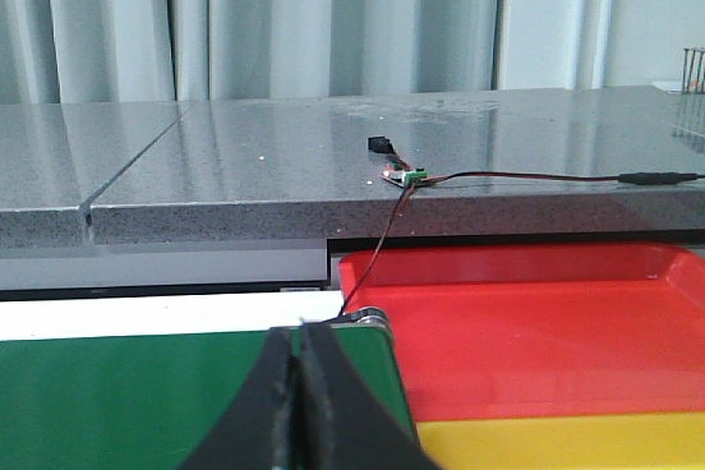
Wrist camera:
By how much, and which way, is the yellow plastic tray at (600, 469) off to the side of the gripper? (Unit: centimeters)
17.5 centimeters right
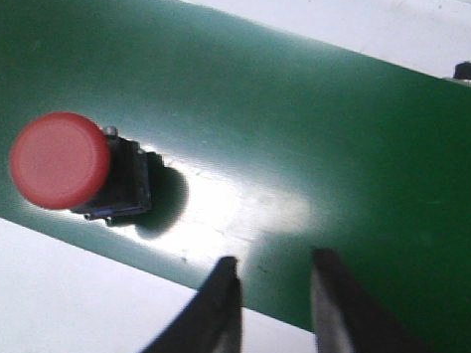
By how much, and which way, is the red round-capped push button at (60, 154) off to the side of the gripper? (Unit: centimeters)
8.2 centimeters left
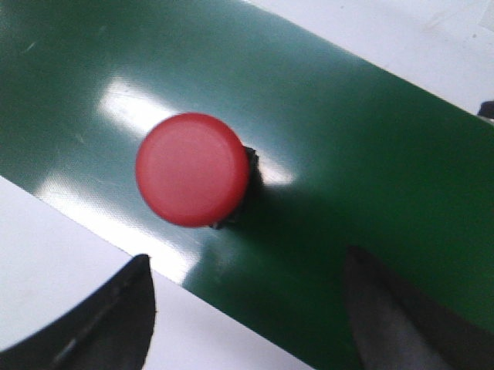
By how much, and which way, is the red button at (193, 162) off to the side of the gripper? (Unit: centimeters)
1.7 centimeters left
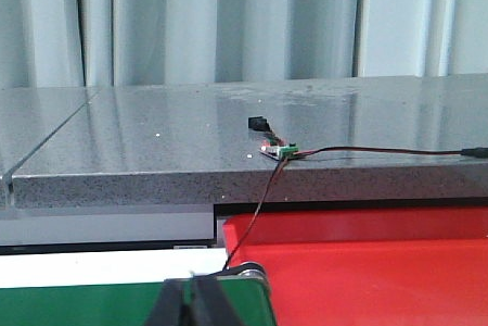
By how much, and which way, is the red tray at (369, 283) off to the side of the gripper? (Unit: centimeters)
17.4 centimeters right
